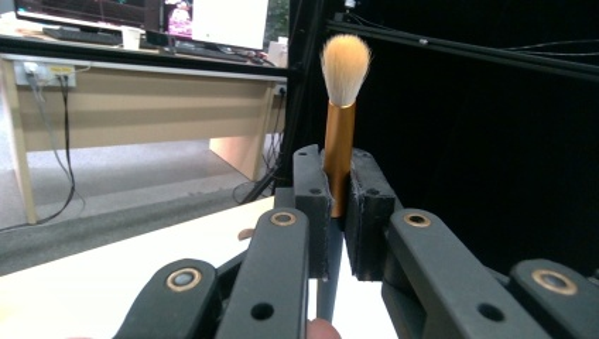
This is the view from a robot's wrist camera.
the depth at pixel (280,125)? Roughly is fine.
78 in.
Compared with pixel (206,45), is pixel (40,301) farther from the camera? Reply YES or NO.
NO.
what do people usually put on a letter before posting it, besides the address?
a stamp
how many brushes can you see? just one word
one
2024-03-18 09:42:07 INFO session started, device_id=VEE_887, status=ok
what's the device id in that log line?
the device id is VEE_887.
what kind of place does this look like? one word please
office
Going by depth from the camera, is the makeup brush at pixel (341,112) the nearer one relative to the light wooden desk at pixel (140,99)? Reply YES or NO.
YES.
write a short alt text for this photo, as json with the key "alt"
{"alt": "a dark gripper holding a soft-bristled brush upright, with a desk and monitors behind it"}
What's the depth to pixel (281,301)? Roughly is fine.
2 in.
